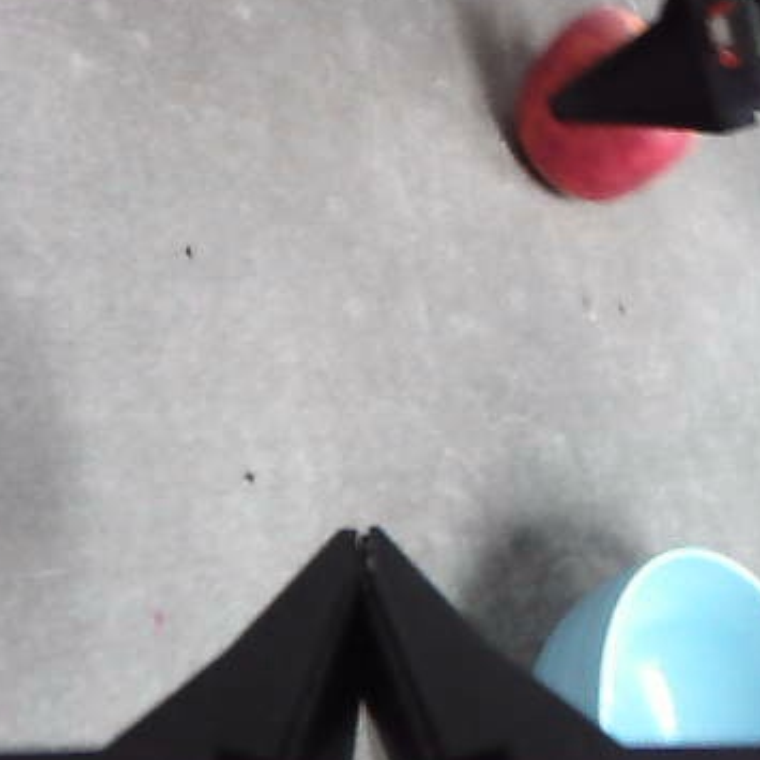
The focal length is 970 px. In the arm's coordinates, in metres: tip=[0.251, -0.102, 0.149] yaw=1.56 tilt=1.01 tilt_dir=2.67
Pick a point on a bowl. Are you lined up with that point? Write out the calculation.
Bowl: at (705, 649)
Where the gripper would land if lowered straight down: (7, 733)
Offset right in the image ≈ 0.237 m
Offset up in the image ≈ 0.045 m
Image right, in the arm's axes = (cos(yaw), sin(yaw)) = (cos(1.56), sin(1.56)) = (0.011, 1.000)
Image up, in the arm's axes = (-sin(yaw), cos(yaw)) = (-1.000, 0.011)
Move = offset right · image right + offset up · image up = 0.237 · (0.011, 1.000) + 0.045 · (-1.000, 0.011) = (-0.042, 0.237) m
New position = tip + move = (0.251, -0.102) + (-0.042, 0.237) = (0.209, 0.135) m
Length of the move = √((-0.042)² + 0.237²) = 0.241 m
Lined up (within 0.02 m)? 0.241 ≥ 0.02, so no
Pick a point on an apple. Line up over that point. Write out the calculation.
Apple: at (583, 168)
Where the gripper would land if lowered straight down: (7, 733)
Offset right in the image ≈ 0.191 m
Offset up in the image ≈ 0.235 m
Image right, in the arm's axes = (cos(yaw), sin(yaw)) = (cos(1.56), sin(1.56)) = (0.011, 1.000)
Image up, in the arm's axes = (-sin(yaw), cos(yaw)) = (-1.000, 0.011)
Move = offset right · image right + offset up · image up = 0.191 · (0.011, 1.000) + 0.235 · (-1.000, 0.011) = (-0.233, 0.194) m
New position = tip + move = (0.251, -0.102) + (-0.233, 0.194) = (0.018, 0.092) m
Length of the move = √((-0.233)² + 0.194²) = 0.303 m
Already lined up (within 0.02 m)? 0.303 ≥ 0.02, so no
